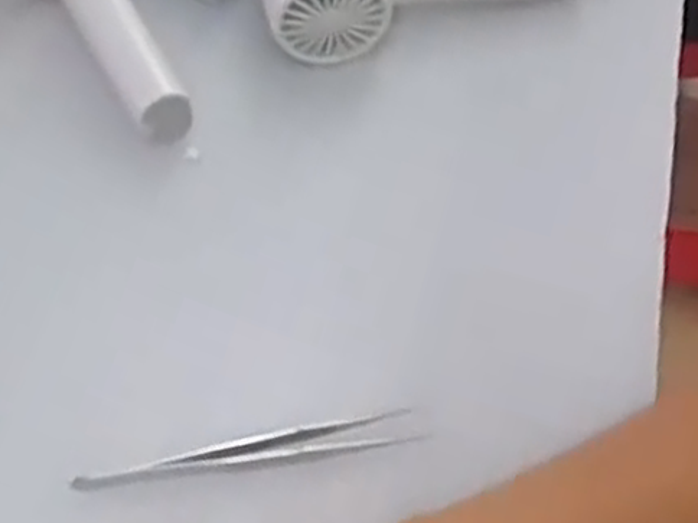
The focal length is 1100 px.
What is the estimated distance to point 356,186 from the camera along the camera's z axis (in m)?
0.49

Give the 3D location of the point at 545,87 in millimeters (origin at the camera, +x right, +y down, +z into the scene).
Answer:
(93, -83, 518)

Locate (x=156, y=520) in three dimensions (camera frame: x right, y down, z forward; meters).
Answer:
(-0.068, 0.092, 0.395)

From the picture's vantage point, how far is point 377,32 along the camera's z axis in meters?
0.50

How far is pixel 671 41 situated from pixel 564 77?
59 mm

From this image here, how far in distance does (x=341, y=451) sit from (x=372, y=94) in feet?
0.59

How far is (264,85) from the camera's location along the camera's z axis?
500 millimetres

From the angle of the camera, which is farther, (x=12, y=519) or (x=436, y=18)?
(x=436, y=18)

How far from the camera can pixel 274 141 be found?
1.609 feet

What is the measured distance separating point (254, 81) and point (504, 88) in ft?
0.38

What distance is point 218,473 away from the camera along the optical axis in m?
0.40

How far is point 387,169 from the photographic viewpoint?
49.2 centimetres

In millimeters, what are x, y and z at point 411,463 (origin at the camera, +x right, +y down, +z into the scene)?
(23, 73, 400)

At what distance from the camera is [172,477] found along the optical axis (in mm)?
395

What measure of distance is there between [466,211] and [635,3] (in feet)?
0.48

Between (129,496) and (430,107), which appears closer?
(129,496)

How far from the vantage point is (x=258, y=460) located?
1.303 ft

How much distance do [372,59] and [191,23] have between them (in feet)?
0.28

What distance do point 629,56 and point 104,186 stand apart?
0.841 feet

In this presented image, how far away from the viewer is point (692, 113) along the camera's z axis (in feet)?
4.79
